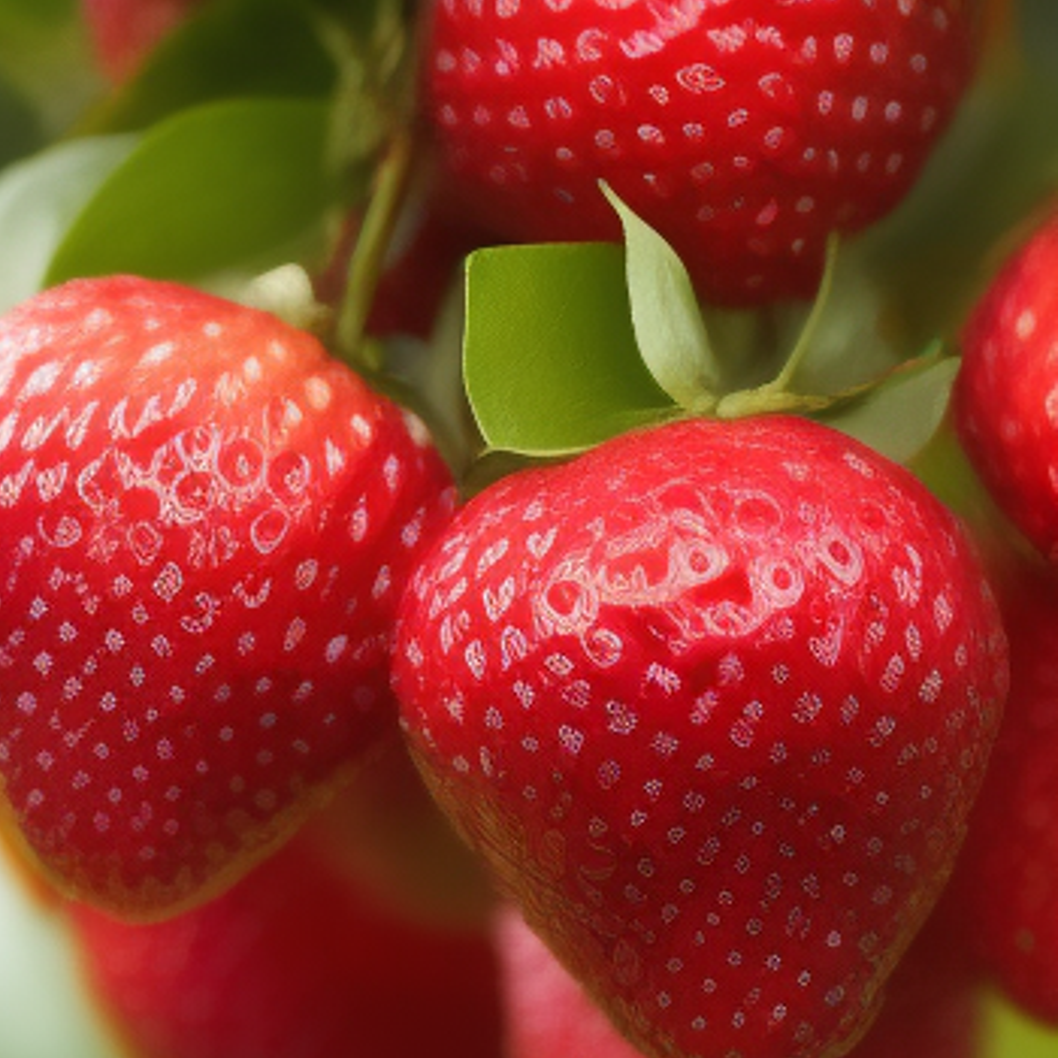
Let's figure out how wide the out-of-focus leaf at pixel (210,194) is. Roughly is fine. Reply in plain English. Best guess: 1 cm.
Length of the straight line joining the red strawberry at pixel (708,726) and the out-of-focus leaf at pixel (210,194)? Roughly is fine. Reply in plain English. Just about 6 cm.
